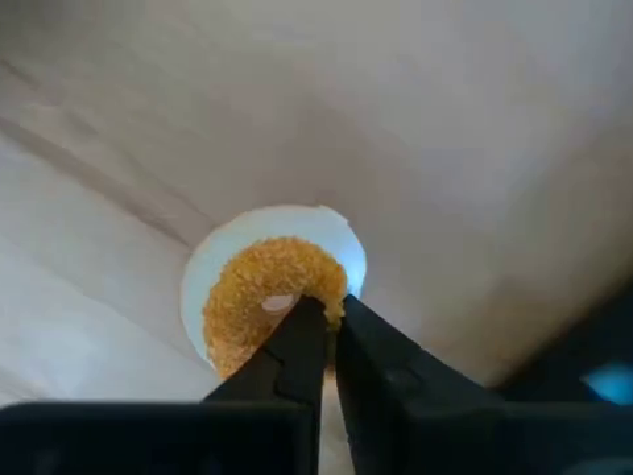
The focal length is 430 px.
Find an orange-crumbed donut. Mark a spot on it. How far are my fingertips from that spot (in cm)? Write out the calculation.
Where the fingertips would meet: pixel (335, 312), depth: about 10.9 cm
Orange-crumbed donut: pixel (284, 265), depth: about 9.9 cm
Forward = object depth - fingertip depth = 9.9 - 10.9 = -1.0 cm
Right of the fingertips: about -1.3 cm
Down from the fingertips: about -1.2 cm
Total distance = sqrt(forward^2 + right^2 + down^2) = sqrt((-1.0)^2 + (-1.3)^2 + (-1.2)^2) = 2.0 cm
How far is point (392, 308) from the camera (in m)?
0.151
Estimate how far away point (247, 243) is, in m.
0.105
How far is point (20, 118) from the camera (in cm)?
12.2
